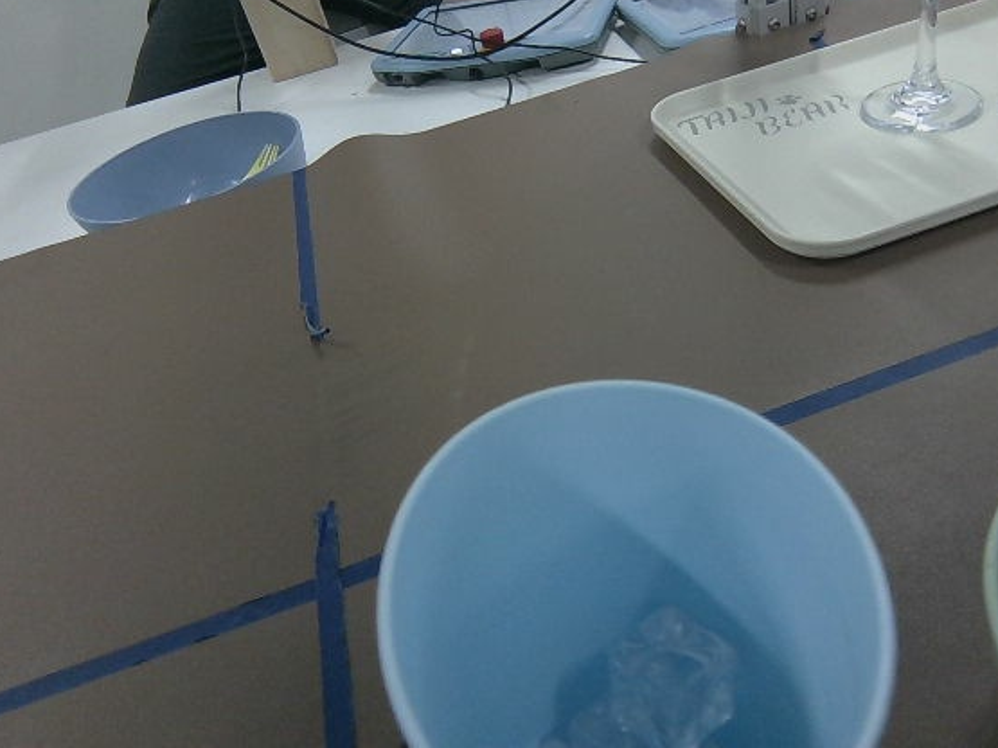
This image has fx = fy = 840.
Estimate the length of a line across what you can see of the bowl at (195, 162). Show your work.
True size ~ 19.5 cm
Edge pixels: (69, 201), (299, 129)
Apparent size = sqrt((299 - 69)**2 + (201 - 129)**2) = 241 px
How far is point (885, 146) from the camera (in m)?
0.484
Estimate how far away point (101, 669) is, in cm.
30.2
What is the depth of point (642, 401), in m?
0.195
